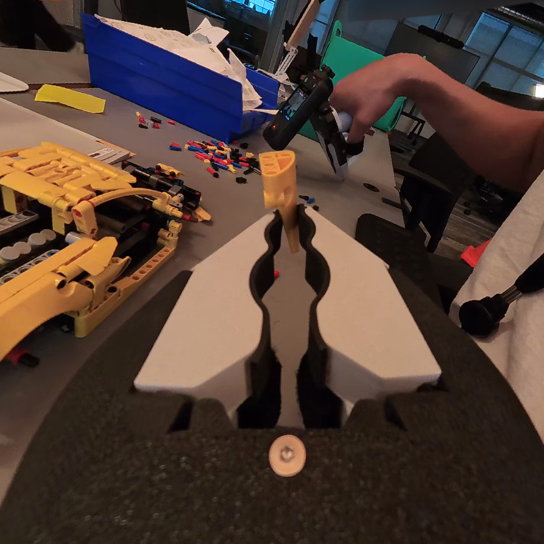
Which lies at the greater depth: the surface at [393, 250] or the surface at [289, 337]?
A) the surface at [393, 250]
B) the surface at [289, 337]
A) the surface at [393, 250]
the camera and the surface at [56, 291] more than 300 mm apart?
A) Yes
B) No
B) No
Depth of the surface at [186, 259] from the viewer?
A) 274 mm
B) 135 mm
A) 274 mm
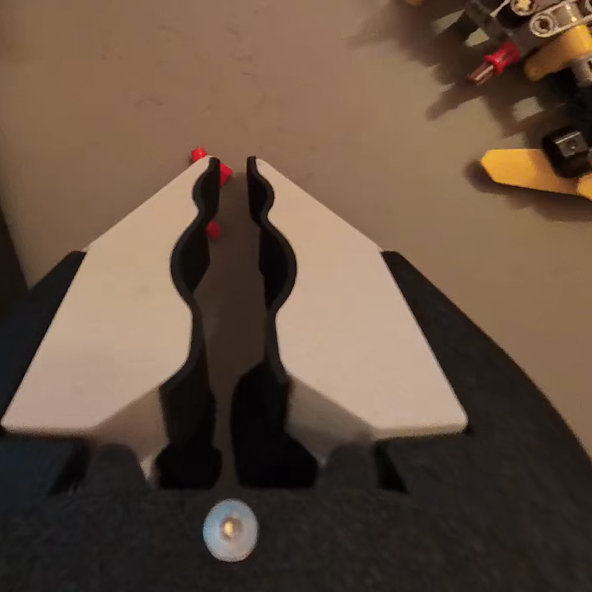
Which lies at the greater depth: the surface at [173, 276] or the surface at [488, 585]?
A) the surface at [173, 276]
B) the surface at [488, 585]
A) the surface at [173, 276]
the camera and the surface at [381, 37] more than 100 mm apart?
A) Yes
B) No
A) Yes
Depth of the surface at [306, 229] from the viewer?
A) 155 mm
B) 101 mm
B) 101 mm
